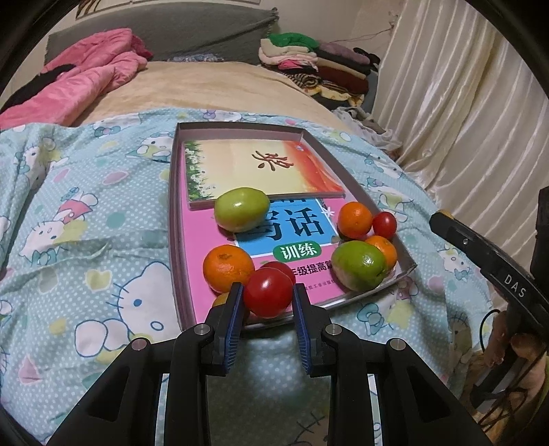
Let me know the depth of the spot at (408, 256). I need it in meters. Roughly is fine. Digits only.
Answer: 0.20
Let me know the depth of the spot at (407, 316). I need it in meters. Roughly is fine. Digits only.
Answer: 0.19
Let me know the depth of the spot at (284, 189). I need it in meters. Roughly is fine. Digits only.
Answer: 0.25
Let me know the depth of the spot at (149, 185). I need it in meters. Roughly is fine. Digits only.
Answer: 0.21
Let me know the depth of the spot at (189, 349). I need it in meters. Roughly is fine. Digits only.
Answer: 0.07
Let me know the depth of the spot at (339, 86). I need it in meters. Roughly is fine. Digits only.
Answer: 1.33
